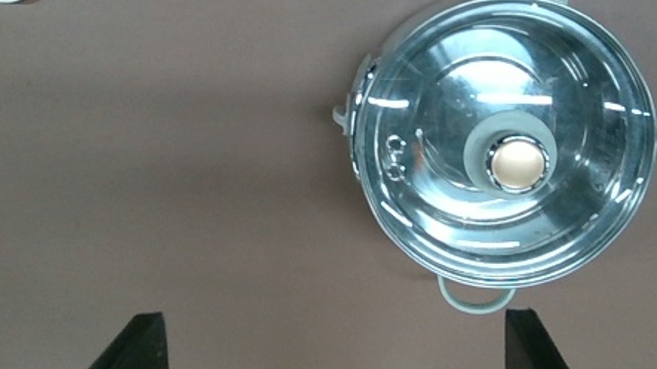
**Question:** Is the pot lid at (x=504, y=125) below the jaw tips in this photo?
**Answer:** No.

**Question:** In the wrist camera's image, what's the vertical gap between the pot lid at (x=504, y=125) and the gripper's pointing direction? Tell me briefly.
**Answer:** 0.020 metres up in the tool frame.

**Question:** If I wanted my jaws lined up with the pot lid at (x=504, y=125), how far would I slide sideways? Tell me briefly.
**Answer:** 0.110 metres right or so.

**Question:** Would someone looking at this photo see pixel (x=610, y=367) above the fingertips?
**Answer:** No.

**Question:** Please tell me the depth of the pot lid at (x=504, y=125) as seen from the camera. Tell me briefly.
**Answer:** I'd say 0.424 metres.

